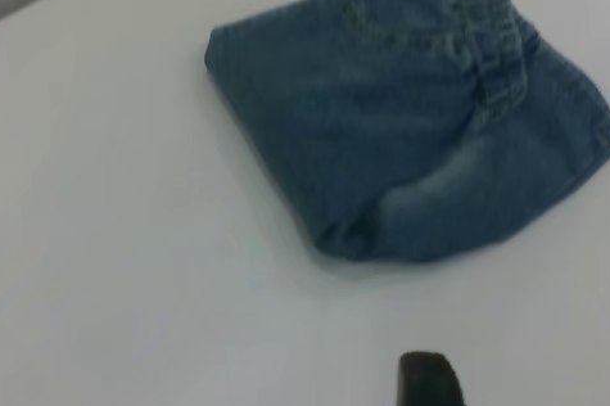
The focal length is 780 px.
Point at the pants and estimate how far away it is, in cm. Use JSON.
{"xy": [400, 111], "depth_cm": 60.5}
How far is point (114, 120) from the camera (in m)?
0.648
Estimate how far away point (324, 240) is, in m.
0.574
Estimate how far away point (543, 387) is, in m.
0.543
